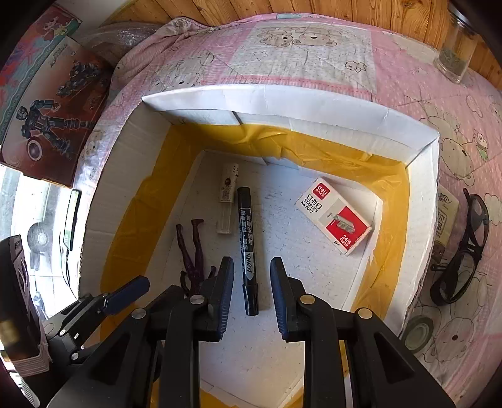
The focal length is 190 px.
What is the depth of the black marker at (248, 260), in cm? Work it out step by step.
Physical size ≈ 13.8 cm
Opposite edges: (244, 186), (252, 316)
Apparent size = √((252 − 244)² + (316 − 186)²) = 130 px
Distance from the camera = focal length × physical size ÷ apparent size = 190 × 13.8 ÷ 130 = 20.2 cm
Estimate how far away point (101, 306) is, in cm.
11.6
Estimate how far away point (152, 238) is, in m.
0.20
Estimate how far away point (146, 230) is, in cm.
19.2
